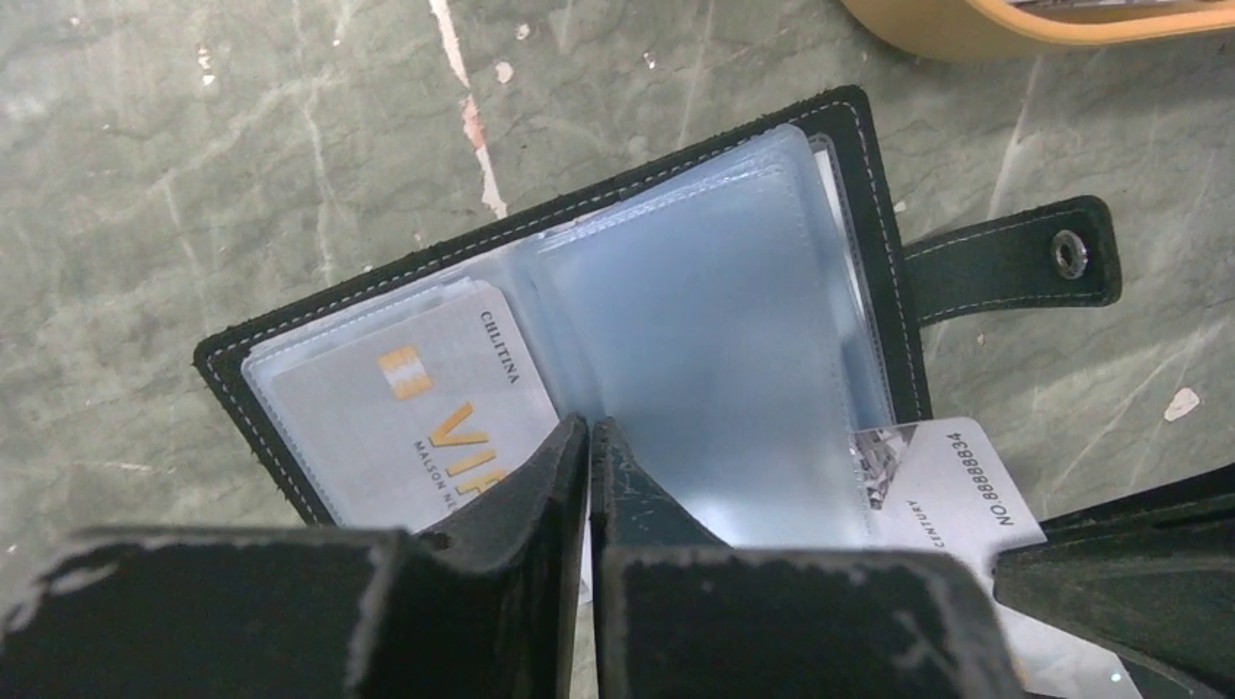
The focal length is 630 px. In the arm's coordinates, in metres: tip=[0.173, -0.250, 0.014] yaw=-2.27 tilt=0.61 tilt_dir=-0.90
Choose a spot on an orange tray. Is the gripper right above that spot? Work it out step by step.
Orange tray: at (950, 29)
Spot straight below the gripper: (586, 411)
Offset right in the image ≈ 0.060 m
Offset up in the image ≈ 0.083 m
Image right, in the arm's axes = (cos(yaw), sin(yaw)) = (cos(-2.27), sin(-2.27)) = (-0.644, -0.765)
Image up, in the arm's axes = (-sin(yaw), cos(yaw)) = (0.765, -0.644)
Move = offset right × image right + offset up × image up = 0.060 × (-0.644, -0.765) + 0.083 × (0.765, -0.644) = (0.025, -0.099) m
Target = tip + move = (0.173, -0.250) + (0.025, -0.099) = (0.198, -0.349) m
Distance to move = √(0.025² + (-0.099)²) = 0.102 m
Lined up (within 0.02 m)? 0.102 ≥ 0.02, so no
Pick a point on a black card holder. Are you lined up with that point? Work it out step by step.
Black card holder: at (1027, 261)
Spot straight below the gripper: (586, 411)
Offset right in the image ≈ 0.094 m
Offset up in the image ≈ 0.041 m
Image right, in the arm's axes = (cos(yaw), sin(yaw)) = (cos(-2.27), sin(-2.27)) = (-0.644, -0.765)
Image up, in the arm's axes = (-sin(yaw), cos(yaw)) = (0.765, -0.644)
Move = offset right × image right + offset up × image up = 0.094 × (-0.644, -0.765) + 0.041 × (0.765, -0.644) = (-0.029, -0.098) m
Target = tip + move = (0.173, -0.250) + (-0.029, -0.098) = (0.144, -0.348) m
Distance to move = √((-0.029)² + (-0.098)²) = 0.102 m
Lined up (within 0.02 m)? 0.102 ≥ 0.02, so no
